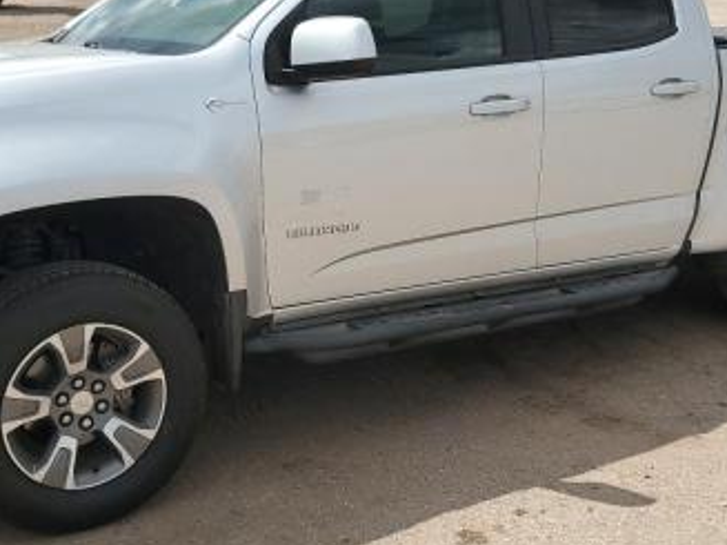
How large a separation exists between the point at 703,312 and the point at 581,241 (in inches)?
57.1

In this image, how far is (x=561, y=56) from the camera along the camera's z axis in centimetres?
428

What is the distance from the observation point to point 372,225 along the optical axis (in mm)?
3834

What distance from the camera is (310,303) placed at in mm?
3822

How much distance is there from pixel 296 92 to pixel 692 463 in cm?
181

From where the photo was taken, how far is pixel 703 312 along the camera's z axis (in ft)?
18.4

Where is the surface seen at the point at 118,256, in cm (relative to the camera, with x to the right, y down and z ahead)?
(-83, -5, 384)

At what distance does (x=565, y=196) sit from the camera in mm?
4317

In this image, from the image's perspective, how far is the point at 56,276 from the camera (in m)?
3.26

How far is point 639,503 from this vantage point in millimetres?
3630

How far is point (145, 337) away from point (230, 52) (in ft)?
3.05

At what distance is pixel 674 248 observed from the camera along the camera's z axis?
476cm

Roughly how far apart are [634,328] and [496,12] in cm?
186

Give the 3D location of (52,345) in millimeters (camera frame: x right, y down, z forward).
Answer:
(-895, 210, 3277)

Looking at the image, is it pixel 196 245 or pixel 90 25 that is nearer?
pixel 196 245

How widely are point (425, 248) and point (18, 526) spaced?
5.28ft

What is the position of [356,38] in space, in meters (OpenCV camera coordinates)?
(-0.02, -0.71, 3.45)

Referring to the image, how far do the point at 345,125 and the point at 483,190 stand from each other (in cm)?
63

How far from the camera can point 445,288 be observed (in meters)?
4.11

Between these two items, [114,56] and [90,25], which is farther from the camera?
[90,25]

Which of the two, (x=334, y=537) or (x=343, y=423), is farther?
(x=343, y=423)
